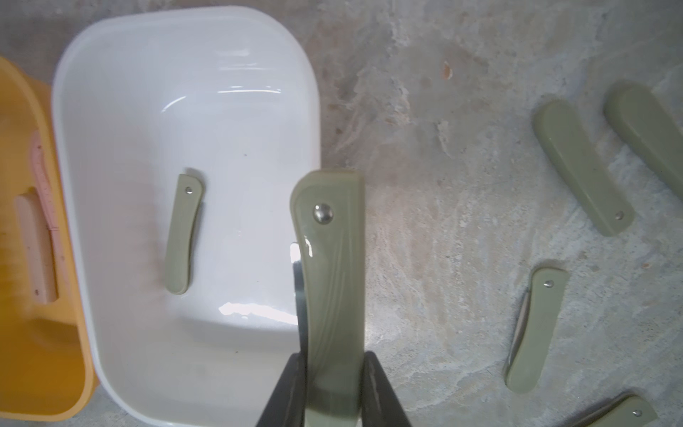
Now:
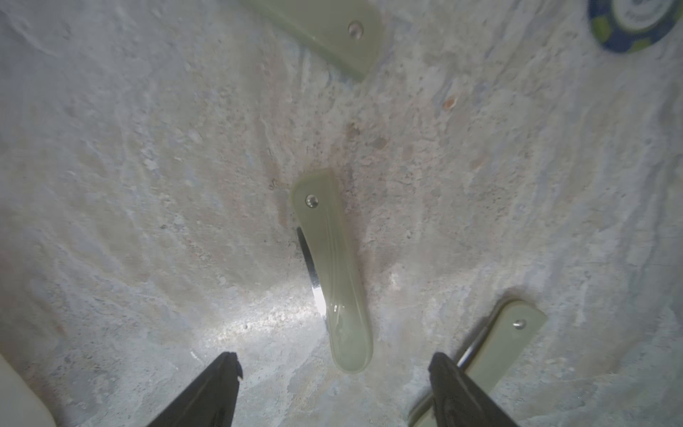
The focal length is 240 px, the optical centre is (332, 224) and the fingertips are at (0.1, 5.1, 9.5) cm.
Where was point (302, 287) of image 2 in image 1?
[504, 325]
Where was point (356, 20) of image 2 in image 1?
[621, 211]
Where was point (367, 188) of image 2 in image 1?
[575, 288]
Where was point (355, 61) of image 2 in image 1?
[611, 228]
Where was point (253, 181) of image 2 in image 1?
[512, 256]
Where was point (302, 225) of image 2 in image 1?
[533, 293]
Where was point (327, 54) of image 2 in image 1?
[596, 218]
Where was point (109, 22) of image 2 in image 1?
[487, 155]
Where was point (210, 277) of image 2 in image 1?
[454, 294]
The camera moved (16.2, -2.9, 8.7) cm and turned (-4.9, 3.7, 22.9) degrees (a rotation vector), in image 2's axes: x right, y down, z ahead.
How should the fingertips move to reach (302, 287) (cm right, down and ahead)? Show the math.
In image 1: (504, 325)
Lens distortion: small
Without the rotation = (504, 325) rotated by (4.9, -3.7, -22.9) degrees = (499, 232)
Shift in x = 499 − 302 = 197 px
Pixels from centre = 499 − 332 = 167 px
Depth = (focal length × move right − pixels from centre × move ahead) ÷ shift = (240 × 16.2 − 167 × 8.7) ÷ 197 = (3888 − 1452.9) ÷ 197 = 2435.1 ÷ 197 = 12.4 cm
Right of the camera ≈ -1.5 cm
Down from the camera ≈ 3.0 cm
From the fingertips = (right, down, depth) − fingertips = (-1.5, 3.0, 12.4) − (0.1, 5.1, 9.5) = (-1.6, -2.1, 2.9) cm
Between the fingers? no
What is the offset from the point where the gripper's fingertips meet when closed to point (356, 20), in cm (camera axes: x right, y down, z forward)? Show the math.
In image 1: (621, 211)
Lens distortion: small
Without the rotation = (621, 211) rotated by (4.9, -3.7, -22.9) degrees = (563, 88)
Shift in x = 563 − 356 = 207 px
Pixels from centre = 563 − 332 = 231 px
Depth = (focal length × move right − pixels from centre × move ahead) ÷ shift = (240 × 16.2 − 231 × 8.7) ÷ 207 = (3888 − 2009.7) ÷ 207 = 1878.3 ÷ 207 = 9.1 cm
Right of the camera ≈ 0.9 cm
Down from the camera ≈ -7.2 cm
From the fingertips = (right, down, depth) − fingertips = (0.9, -7.2, 9.1) − (0.1, 5.1, 9.5) = (0.8, -12.3, -0.4) cm
Between the fingers? no
